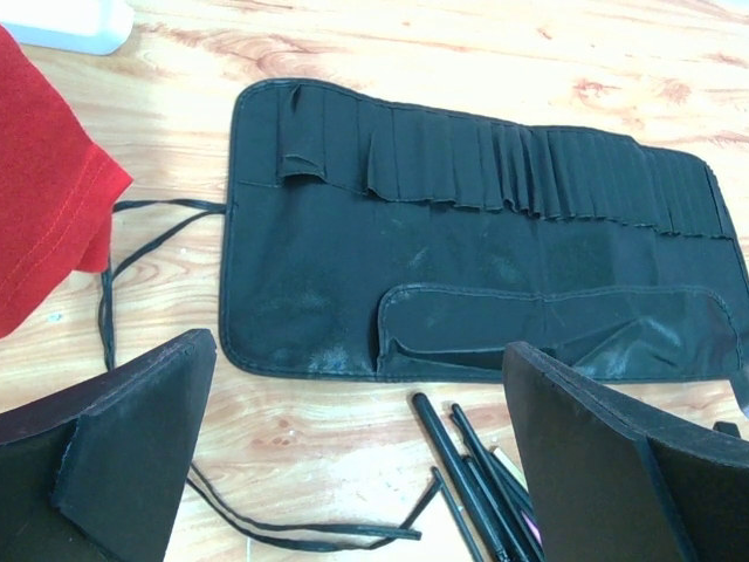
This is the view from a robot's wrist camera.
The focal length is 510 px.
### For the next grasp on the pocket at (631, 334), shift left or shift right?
right

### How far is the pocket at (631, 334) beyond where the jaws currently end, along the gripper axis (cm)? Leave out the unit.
14.3

